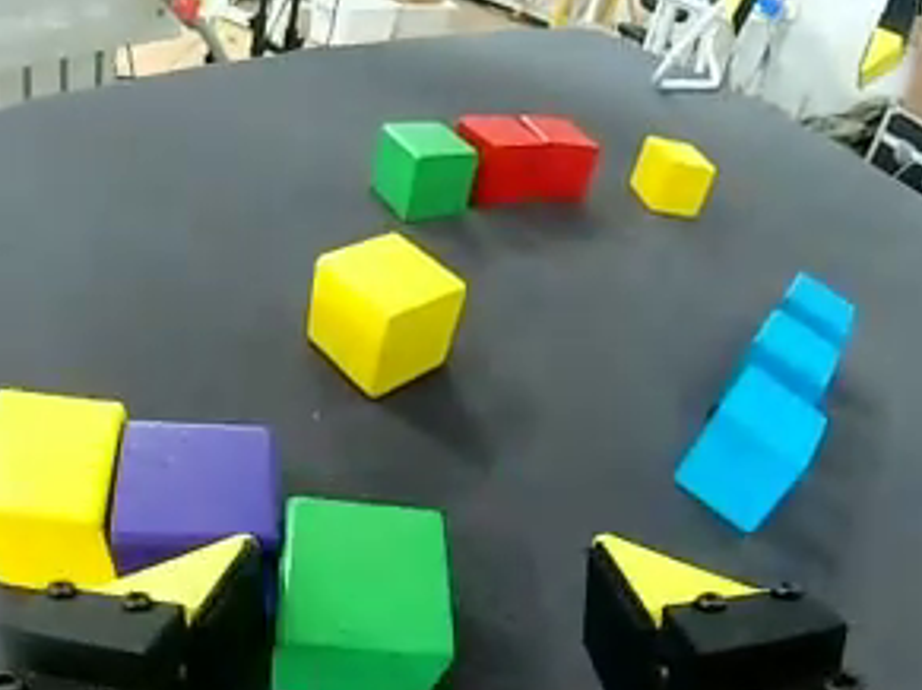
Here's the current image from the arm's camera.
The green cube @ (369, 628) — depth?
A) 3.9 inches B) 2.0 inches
A
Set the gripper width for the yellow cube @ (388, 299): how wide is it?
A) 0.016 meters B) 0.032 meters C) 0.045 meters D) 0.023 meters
C
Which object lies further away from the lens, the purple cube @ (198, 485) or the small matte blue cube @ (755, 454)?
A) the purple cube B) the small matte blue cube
B
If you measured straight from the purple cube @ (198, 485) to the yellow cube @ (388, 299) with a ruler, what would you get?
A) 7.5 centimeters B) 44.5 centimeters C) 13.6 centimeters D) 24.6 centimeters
A
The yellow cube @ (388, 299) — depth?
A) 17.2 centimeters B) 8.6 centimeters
A
